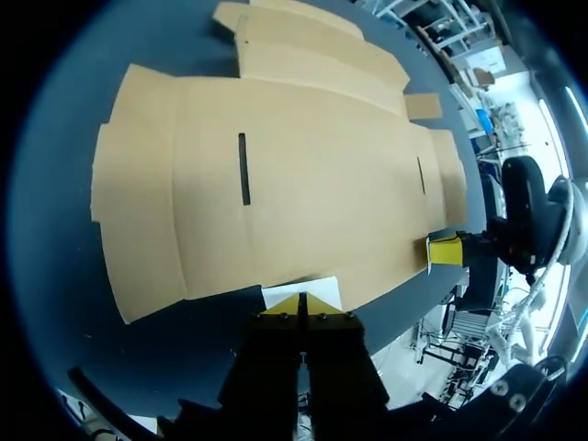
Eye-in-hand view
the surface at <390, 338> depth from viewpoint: 16 cm
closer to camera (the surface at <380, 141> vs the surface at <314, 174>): the surface at <314, 174>
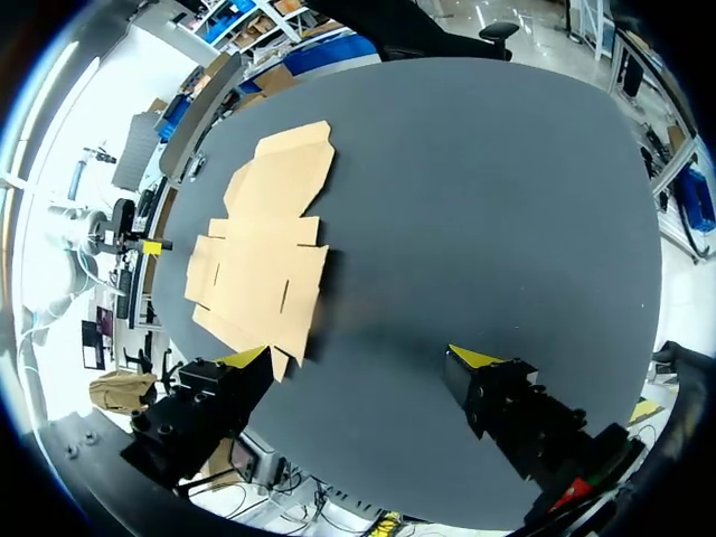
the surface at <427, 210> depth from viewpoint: 24 cm
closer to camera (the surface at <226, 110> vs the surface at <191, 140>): the surface at <191, 140>
